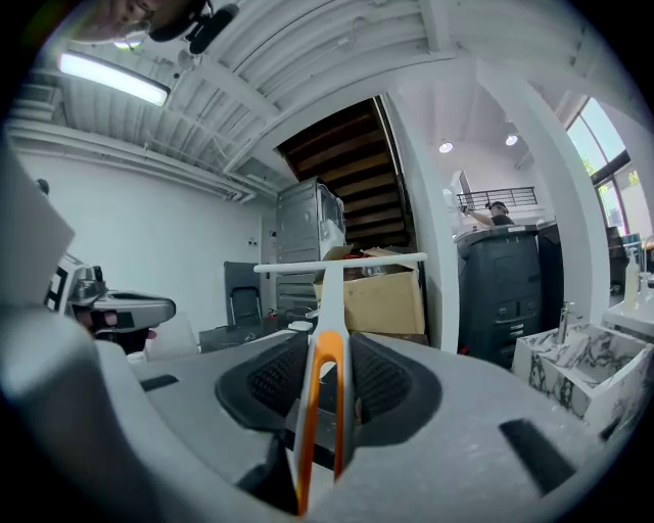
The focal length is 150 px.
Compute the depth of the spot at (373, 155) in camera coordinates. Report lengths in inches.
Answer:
63.9 in
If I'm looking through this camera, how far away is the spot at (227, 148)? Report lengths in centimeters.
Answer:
158.8 cm
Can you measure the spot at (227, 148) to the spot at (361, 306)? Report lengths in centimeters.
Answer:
244.8 cm
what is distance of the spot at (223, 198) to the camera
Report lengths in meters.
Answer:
2.210 m
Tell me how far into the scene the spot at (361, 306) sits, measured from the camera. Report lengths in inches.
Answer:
27.8 in
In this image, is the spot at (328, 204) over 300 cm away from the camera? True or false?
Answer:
False
